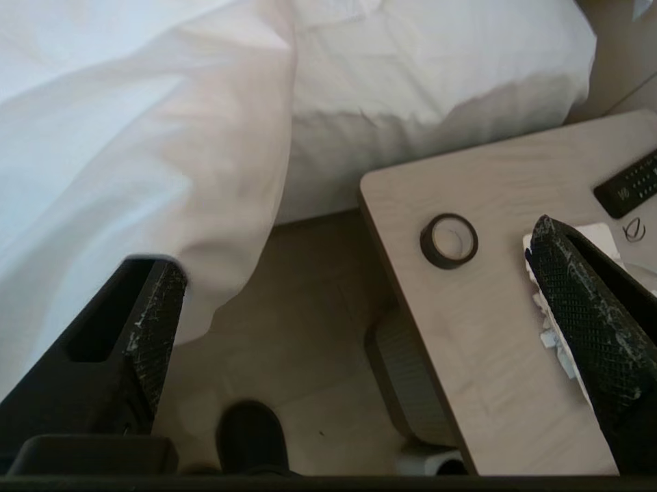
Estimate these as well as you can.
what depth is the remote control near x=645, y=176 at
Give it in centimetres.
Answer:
53.4 cm
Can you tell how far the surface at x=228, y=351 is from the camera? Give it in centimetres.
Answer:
86.5 cm
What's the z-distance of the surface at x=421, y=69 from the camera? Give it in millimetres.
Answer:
458 mm
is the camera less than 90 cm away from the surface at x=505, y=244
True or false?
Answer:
True
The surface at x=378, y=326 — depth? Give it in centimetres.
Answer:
82.6 cm
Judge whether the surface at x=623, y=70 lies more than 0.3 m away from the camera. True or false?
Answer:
True
